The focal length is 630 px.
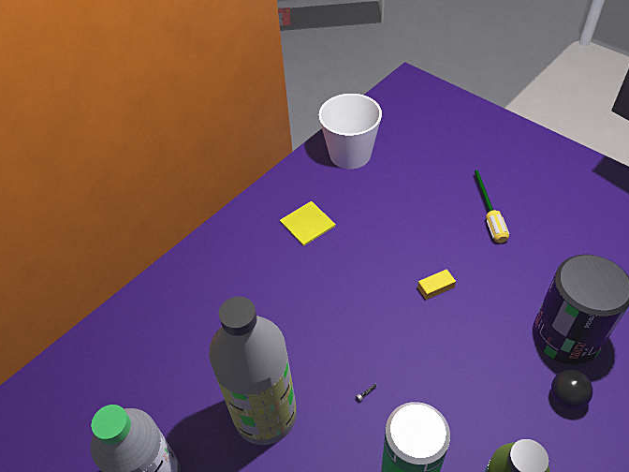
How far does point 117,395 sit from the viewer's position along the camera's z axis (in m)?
0.70

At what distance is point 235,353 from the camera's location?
52.8 centimetres

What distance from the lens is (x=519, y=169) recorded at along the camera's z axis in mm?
878

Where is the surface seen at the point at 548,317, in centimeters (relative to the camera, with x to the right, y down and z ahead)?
(24.6, 8.5, 66.3)

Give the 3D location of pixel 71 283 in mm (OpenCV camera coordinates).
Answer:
(-452, 88, 1158)

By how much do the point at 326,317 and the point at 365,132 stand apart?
0.833 feet

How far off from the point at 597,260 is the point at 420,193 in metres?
0.27

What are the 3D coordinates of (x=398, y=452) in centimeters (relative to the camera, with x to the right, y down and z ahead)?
(6.8, 17.6, 51.2)

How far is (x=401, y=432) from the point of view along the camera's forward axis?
1.705ft

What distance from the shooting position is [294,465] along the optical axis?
0.64 metres

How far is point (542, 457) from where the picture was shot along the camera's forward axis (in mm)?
517

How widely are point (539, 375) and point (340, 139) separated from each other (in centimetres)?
38.1

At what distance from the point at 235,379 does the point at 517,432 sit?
1.012ft

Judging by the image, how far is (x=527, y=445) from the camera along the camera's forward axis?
1.717ft

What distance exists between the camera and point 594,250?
0.79 metres

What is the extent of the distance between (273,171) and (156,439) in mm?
443

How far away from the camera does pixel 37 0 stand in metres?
0.83
